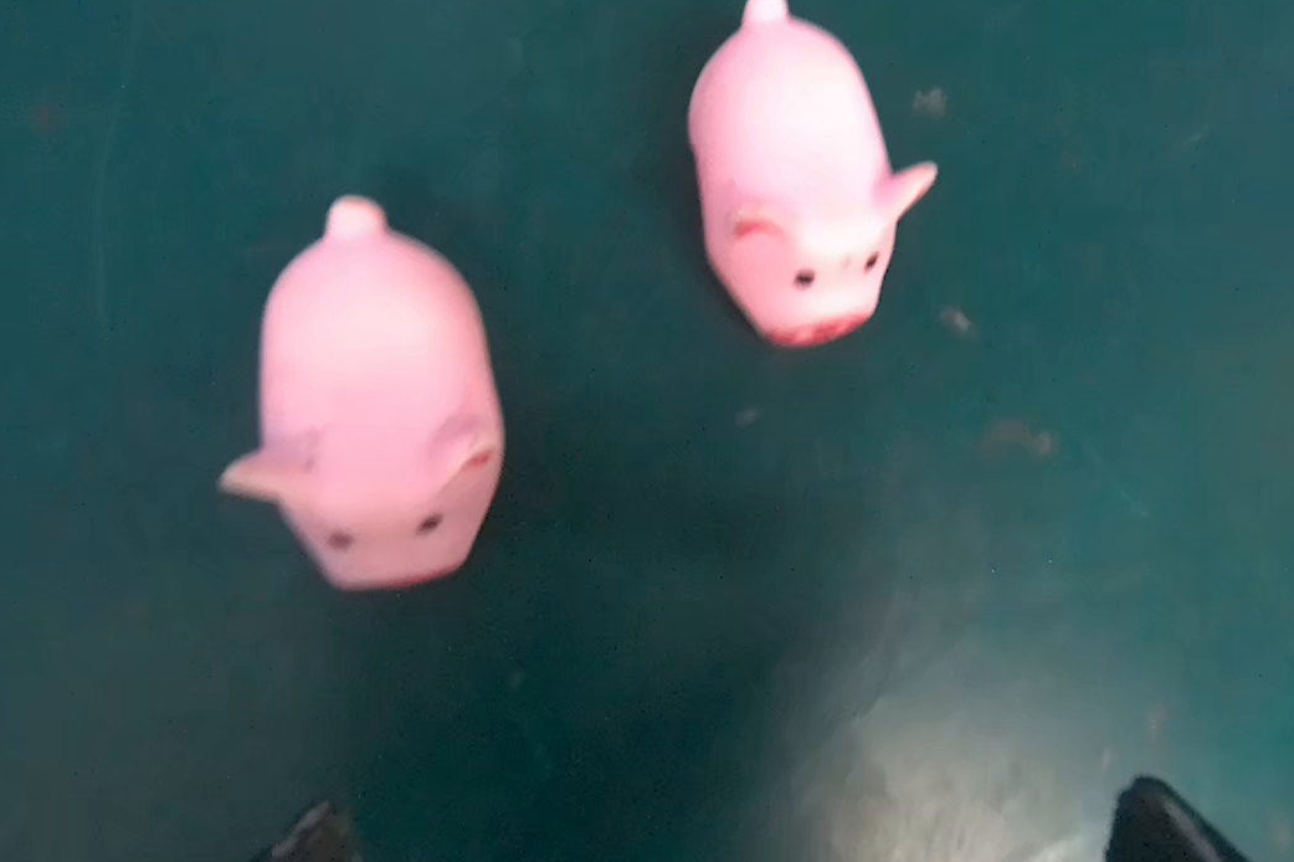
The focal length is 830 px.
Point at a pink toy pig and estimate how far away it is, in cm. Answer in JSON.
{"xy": [805, 198], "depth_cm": 12.4}
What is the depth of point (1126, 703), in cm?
14.8
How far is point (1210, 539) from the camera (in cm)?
15.6
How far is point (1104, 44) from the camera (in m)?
0.167
